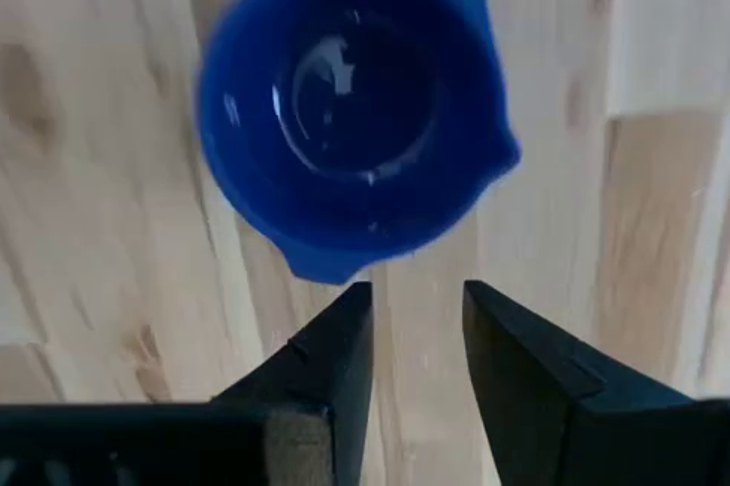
**Work out how far the gripper fingertips are from the purple cup near 352,109. [cm]**
Looks like 7.7 cm.

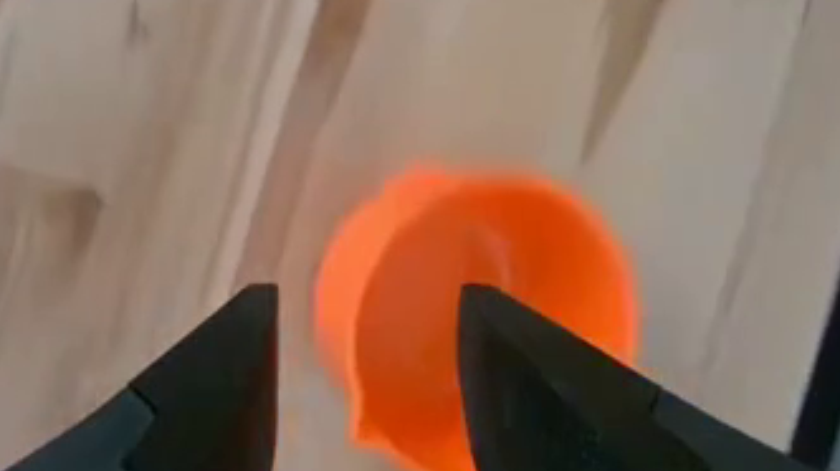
**Work out how far the gripper fingertips are from the orange cup near 527,246. [cm]**
Looks like 15.9 cm.

